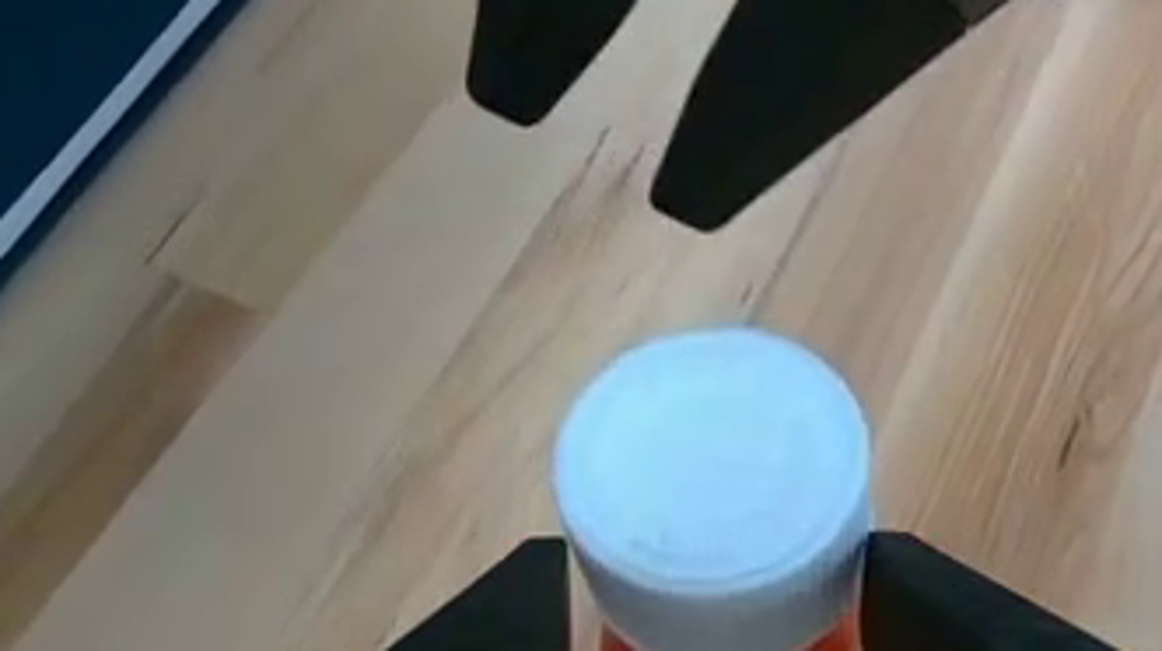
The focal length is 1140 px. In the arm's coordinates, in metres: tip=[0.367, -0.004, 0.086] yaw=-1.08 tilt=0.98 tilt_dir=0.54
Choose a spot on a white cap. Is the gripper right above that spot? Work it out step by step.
White cap: pixel (715, 463)
Where the gripper would land: (729, 587)
Gap right in the image ≈ -0.001 m
Gap up in the image ≈ 0.007 m
Image right, in the arm's axes = (cos(yaw), sin(yaw)) = (cos(-1.08), sin(-1.08)) = (0.471, -0.882)
Image up, in the arm's axes = (-sin(yaw), cos(yaw)) = (0.882, 0.471)
Move = gap right × image right + gap up × image up = -0.001 × (0.471, -0.882) + 0.007 × (0.882, 0.471) = (0.006, 0.004) m
Goal = tip + move = (0.367, -0.004) + (0.006, 0.004) = (0.373, 0.000) m
Distance to move = √(0.006² + 0.004²) = 0.007 m
Lined up (within 0.02 m)? 0.007 < 0.02, so yes
